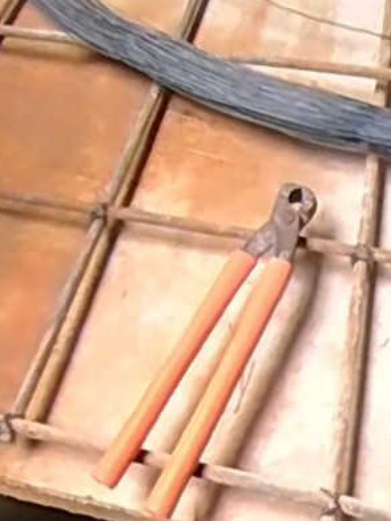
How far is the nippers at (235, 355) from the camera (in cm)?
50.1
